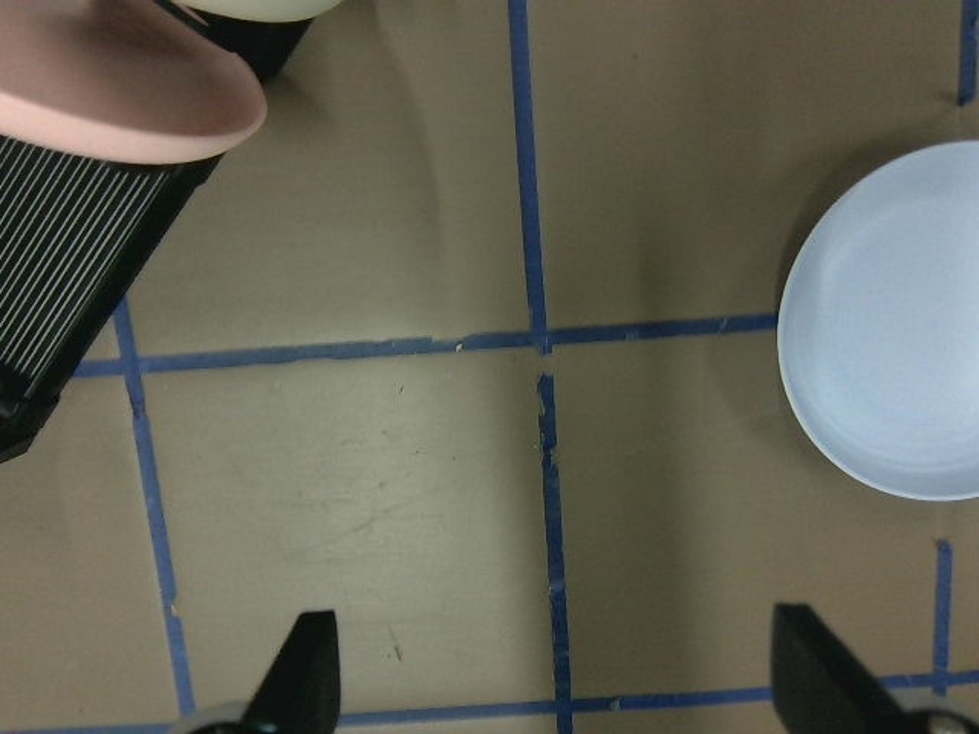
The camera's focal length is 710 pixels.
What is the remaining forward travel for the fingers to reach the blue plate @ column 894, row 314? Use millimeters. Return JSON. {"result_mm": 257}
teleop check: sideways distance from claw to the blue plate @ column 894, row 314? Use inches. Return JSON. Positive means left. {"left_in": -8.7}
